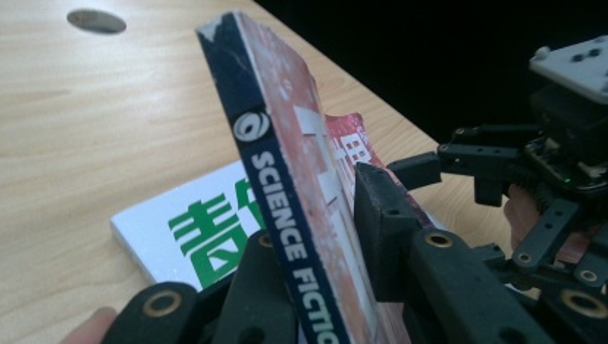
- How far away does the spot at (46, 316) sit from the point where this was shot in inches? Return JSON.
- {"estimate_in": 6}
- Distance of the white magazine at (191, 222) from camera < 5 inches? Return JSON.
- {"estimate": false}
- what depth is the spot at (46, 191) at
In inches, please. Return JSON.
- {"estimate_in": 7}
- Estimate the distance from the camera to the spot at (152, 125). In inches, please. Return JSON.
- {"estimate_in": 10}
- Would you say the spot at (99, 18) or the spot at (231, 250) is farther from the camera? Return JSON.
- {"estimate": "spot at (99, 18)"}
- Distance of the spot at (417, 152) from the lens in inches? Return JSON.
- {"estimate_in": 14}
